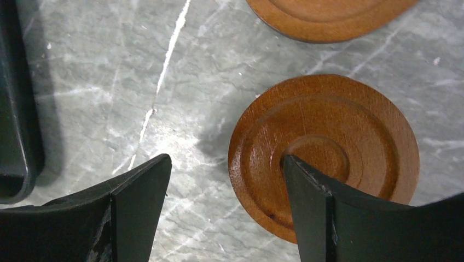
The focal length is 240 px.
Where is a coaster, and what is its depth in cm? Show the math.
Position in the image: (321, 118)
Edge pixels: (231, 182), (406, 121)
Apparent span = sqrt((406 - 231)**2 + (182 - 121)**2) = 185 px
Real span ~ 10.8 cm
Depth = focal length * real span / apparent span = 240 * 10.8 / 185 = 14.0 cm
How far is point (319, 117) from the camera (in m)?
0.140
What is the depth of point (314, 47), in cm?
14.0
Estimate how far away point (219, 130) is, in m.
0.165
